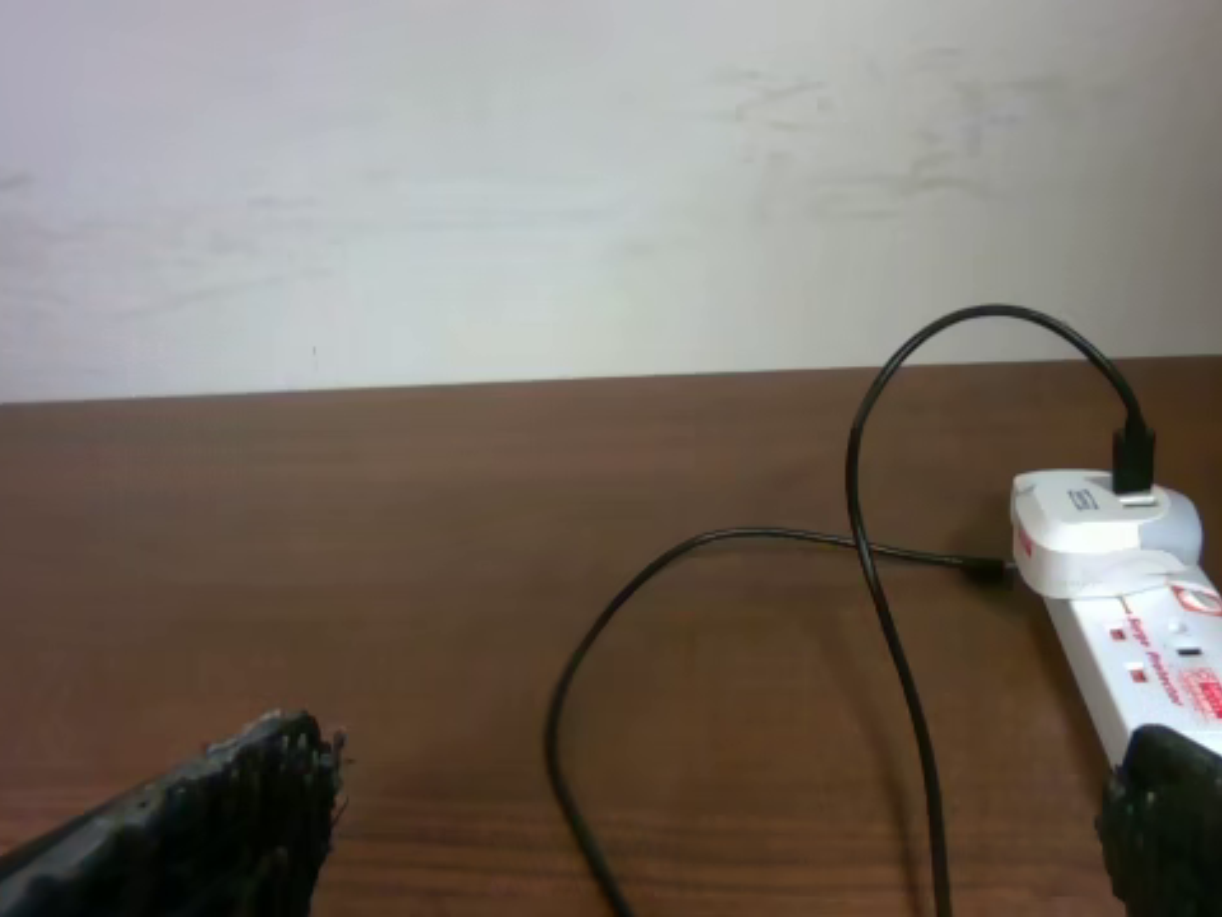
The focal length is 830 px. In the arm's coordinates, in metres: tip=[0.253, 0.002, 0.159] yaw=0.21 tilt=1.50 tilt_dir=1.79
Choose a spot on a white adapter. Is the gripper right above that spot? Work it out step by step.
White adapter: pixel (1169, 663)
Where the gripper would land: below the image
Gap right in the image ≈ 0.150 m
Gap up in the image ≈ 0.163 m
Image right, in the arm's axes = (cos(yaw), sin(yaw)) = (cos(0.21), sin(0.21)) = (0.978, 0.208)
Image up, in the arm's axes = (-sin(yaw), cos(yaw)) = (-0.208, 0.978)
Move = gap right · image right + gap up · image up = 0.150 · (0.978, 0.208) + 0.163 · (-0.208, 0.978) = (0.113, 0.191) m
Goal = tip + move = (0.253, 0.002) + (0.113, 0.191) = (0.366, 0.193) m
Length of the move = √(0.113² + 0.191²) = 0.222 m
Lined up (within 0.02 m)? 0.222 ≥ 0.02, so no
